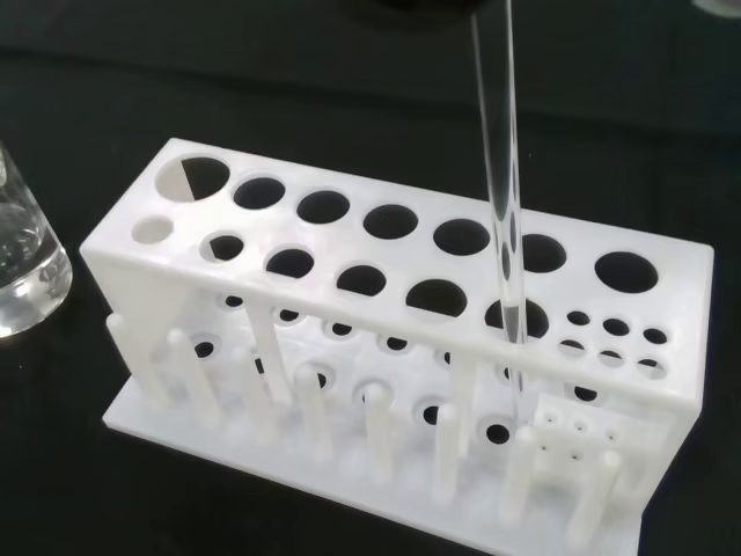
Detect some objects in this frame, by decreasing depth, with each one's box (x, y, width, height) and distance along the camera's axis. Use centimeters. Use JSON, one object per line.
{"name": "clear glass beaker", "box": [0, 142, 72, 195], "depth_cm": 35.4}
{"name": "white test tube rack", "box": [82, 139, 631, 417], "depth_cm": 34.0}

